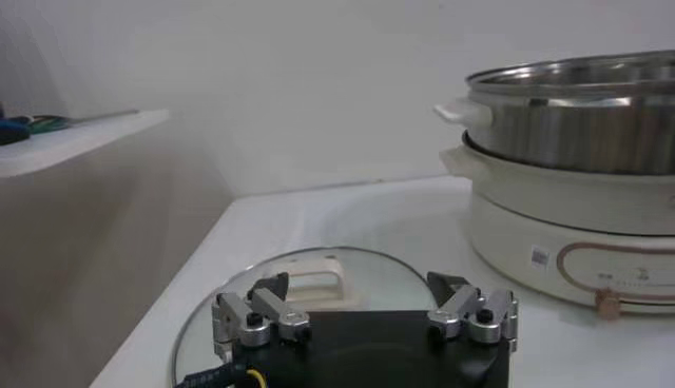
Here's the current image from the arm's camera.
From the camera, how far is the point at (575, 80)?
I'd say 482 mm.
How far is it from the steamer at (575, 116) over to the point at (658, 165)?
approx 69 mm
distance camera the steamer at (575, 116)
Estimated at 281 mm.
Give me the direct distance from the point at (575, 80) to the point at (364, 250).
Somewhere around 381 mm.
